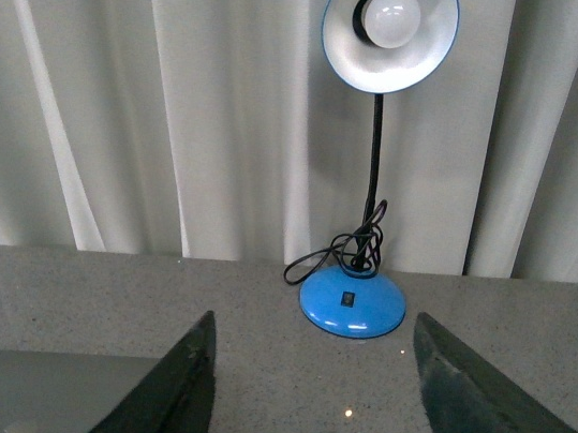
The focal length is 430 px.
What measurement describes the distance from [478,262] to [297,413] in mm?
362

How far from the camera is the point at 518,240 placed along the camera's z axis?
0.599 metres

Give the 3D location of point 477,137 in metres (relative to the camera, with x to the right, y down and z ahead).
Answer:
(0.227, -0.095, 0.523)

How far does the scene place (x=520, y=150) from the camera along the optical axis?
531 millimetres

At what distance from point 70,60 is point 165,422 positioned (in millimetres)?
554

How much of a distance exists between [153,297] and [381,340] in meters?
0.299

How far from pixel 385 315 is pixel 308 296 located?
0.327ft

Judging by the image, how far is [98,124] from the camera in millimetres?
557

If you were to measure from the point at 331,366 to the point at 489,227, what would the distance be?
11.80 inches

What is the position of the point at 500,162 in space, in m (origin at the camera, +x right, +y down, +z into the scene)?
(0.268, -0.069, 0.552)

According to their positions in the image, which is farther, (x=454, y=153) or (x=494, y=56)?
(x=454, y=153)

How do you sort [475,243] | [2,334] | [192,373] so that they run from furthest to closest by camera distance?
[475,243], [2,334], [192,373]

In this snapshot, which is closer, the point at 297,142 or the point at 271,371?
the point at 271,371

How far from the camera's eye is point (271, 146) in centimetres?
59.7

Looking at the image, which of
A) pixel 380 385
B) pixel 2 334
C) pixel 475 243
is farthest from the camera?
pixel 475 243

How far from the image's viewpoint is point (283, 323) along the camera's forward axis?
530mm

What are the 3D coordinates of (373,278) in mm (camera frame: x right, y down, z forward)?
(111, 82, 565)

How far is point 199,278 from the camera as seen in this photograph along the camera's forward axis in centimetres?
60.4

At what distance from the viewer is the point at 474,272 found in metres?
0.635

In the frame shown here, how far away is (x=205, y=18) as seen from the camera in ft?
1.602

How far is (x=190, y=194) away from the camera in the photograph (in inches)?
23.29

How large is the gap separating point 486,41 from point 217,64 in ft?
0.992

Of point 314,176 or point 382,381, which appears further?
point 314,176
